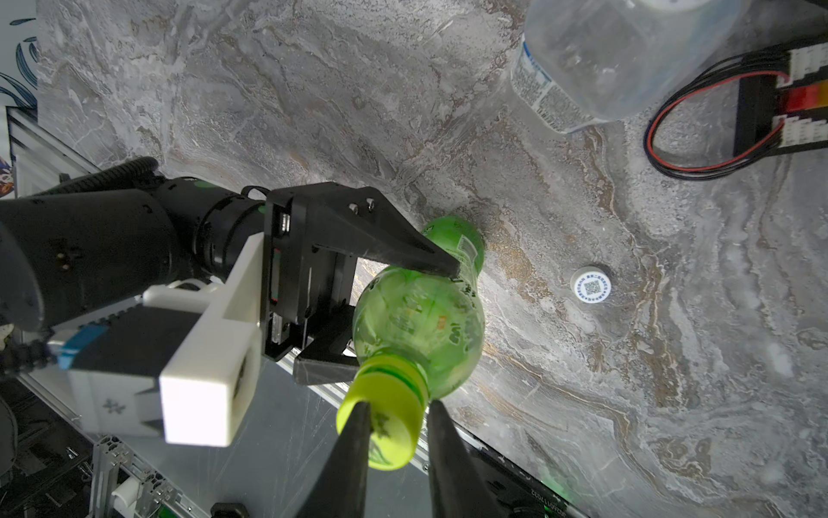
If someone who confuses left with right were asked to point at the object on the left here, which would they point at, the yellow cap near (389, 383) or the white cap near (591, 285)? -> The white cap
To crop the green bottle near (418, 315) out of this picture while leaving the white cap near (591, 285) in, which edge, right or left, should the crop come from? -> Left
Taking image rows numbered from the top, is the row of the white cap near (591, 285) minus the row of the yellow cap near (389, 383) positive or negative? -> Negative
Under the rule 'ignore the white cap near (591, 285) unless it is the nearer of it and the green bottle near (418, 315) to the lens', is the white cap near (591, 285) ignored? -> Yes
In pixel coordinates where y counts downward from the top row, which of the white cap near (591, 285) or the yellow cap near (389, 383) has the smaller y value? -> The white cap
